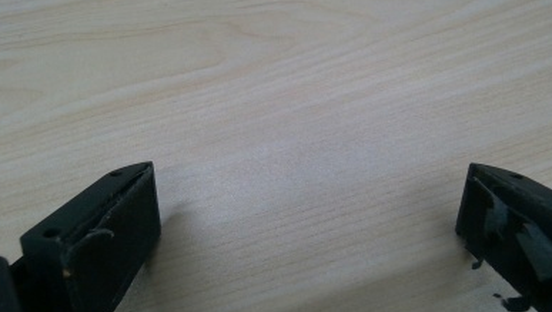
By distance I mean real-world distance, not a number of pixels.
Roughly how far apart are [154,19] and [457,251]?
15.2 centimetres

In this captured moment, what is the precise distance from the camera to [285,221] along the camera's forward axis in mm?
99

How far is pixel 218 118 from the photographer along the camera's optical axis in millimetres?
117

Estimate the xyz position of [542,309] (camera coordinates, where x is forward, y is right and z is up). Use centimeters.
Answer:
(6.2, 5.4, -3.1)

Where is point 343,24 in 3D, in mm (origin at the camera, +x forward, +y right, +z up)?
(137, 30, 58)

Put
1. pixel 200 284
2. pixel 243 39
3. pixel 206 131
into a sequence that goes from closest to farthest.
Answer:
1. pixel 200 284
2. pixel 206 131
3. pixel 243 39

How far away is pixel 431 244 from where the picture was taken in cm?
9.4

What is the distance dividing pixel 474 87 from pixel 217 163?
4.06 inches

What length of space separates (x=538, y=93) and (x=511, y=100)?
0.012 meters

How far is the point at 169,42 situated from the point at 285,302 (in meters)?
0.115

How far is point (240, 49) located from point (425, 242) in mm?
102

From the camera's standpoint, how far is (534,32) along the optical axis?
0.434ft

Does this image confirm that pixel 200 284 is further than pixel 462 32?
No

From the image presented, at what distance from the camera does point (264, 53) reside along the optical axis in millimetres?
131

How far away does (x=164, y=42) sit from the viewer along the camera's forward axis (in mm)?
136

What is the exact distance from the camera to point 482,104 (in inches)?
4.58

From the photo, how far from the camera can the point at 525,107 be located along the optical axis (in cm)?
11.5

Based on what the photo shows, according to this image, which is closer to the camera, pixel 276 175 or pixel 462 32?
pixel 276 175

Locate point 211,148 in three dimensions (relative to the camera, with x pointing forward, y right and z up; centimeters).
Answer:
(11.1, -2.3, 0.3)

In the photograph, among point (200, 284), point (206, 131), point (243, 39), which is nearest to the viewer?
point (200, 284)

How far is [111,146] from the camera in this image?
113mm

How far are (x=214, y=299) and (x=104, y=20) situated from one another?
0.132 m

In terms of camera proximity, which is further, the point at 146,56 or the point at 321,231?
the point at 146,56
